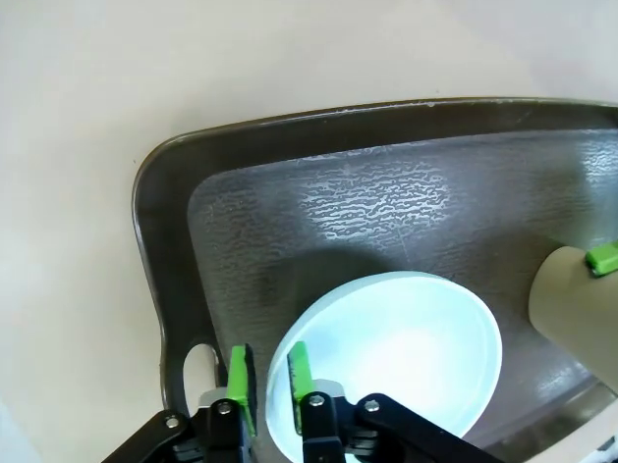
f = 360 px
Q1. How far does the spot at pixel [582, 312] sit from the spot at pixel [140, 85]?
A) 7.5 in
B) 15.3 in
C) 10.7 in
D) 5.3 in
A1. C

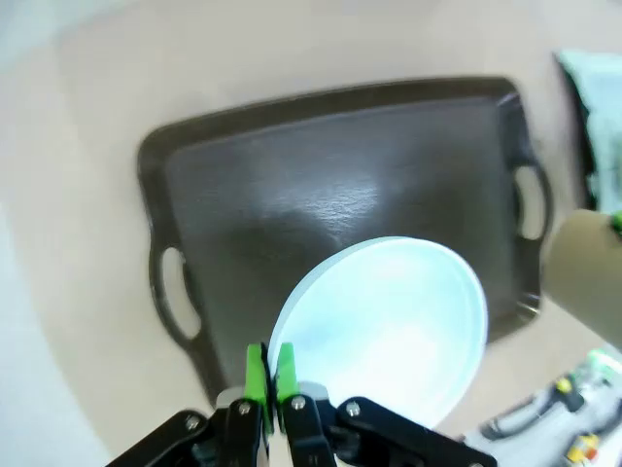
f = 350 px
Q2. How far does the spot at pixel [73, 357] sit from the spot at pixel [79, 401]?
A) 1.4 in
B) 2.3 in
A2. B

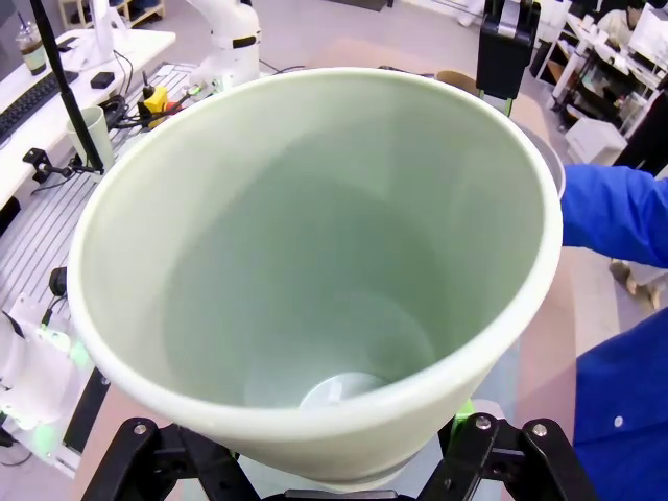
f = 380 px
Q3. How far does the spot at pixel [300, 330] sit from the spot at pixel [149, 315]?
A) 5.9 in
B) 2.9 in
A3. B

